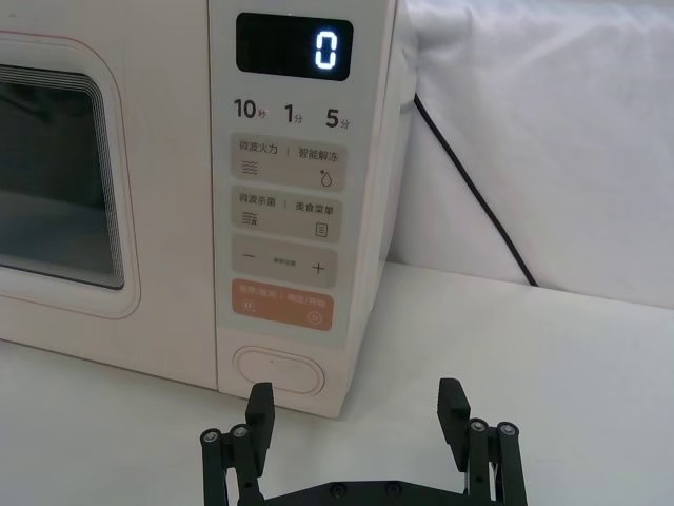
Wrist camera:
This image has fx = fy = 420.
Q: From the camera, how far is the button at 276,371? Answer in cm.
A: 24.7 centimeters
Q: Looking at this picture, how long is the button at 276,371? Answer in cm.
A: 5.6 centimeters
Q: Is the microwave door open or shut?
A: Shut
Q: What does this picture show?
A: A black two-fingered gripper is in front of a pale microwave with a lit digital display and a control panel, with a black cord and white fabric behind it.
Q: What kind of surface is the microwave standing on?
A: A plain white surface
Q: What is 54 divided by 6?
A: 54 divided by 6 is 9.
